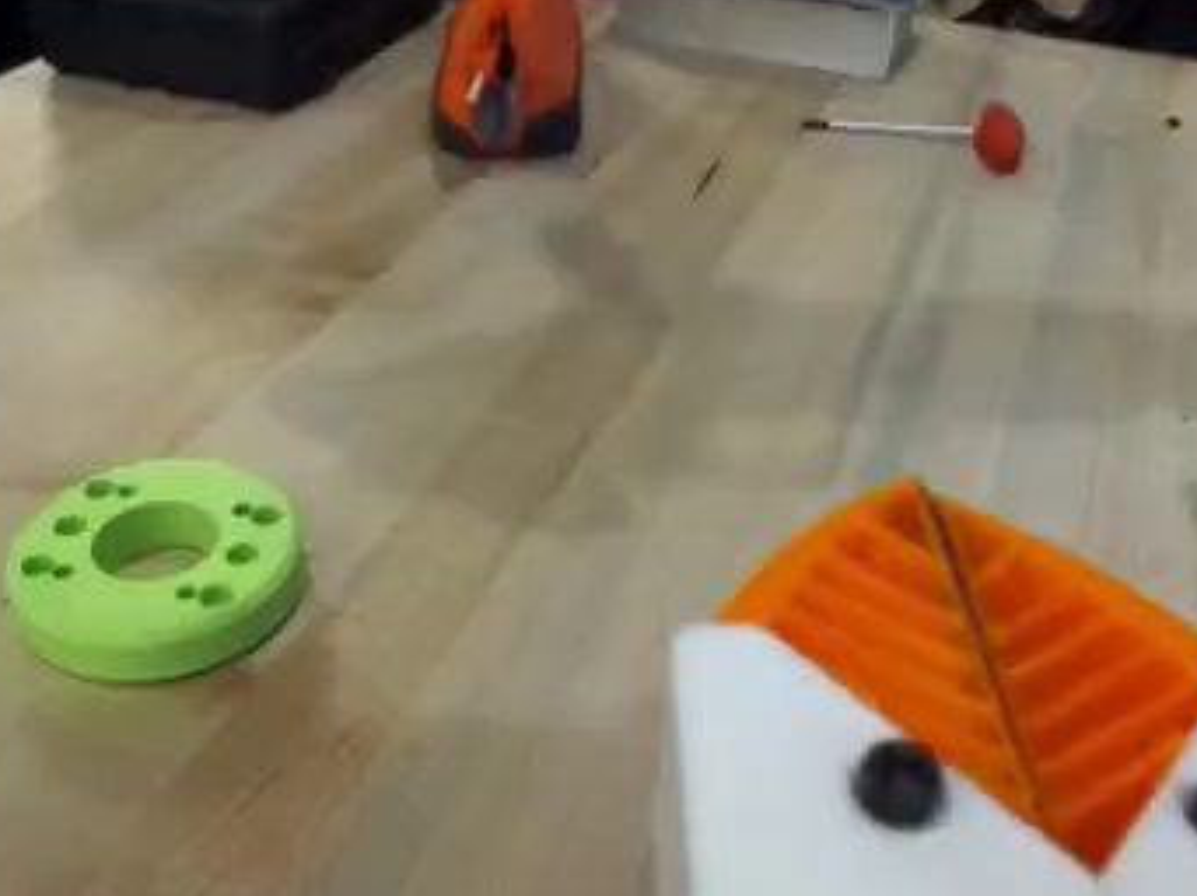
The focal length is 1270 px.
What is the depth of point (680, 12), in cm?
83.2
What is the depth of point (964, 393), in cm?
52.9
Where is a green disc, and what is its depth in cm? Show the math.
Location: (152, 582)
Edge pixels: (13, 607), (301, 534)
Span in the image = √((301 - 13)² + (607 - 534)²) = 297 px
Real span ≈ 8.6 cm
Distance from the camera = focal length × real span / span in the image = 1270 × 8.6 / 297 = 36.8 cm
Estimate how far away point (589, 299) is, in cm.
57.8
